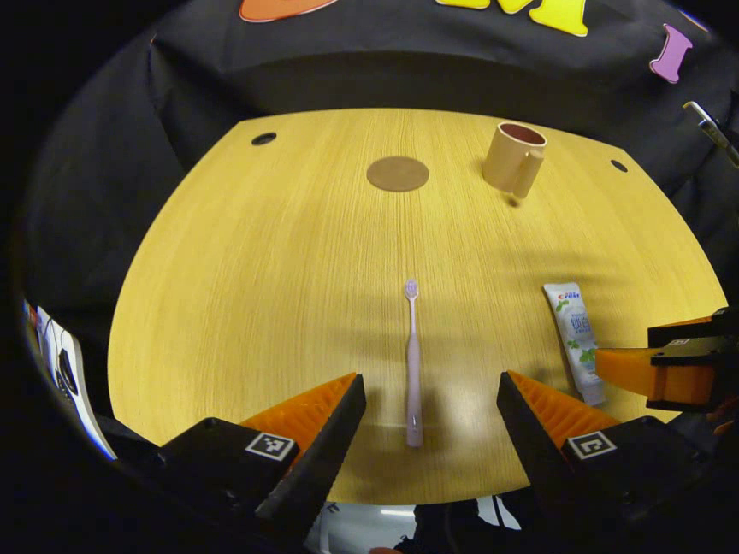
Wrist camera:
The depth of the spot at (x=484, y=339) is 21 cm.
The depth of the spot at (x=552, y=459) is 6 cm.
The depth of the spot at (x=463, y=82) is 40 cm.
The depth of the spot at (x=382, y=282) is 25 cm.
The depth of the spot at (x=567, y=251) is 25 cm.
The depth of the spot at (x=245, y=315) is 25 cm.
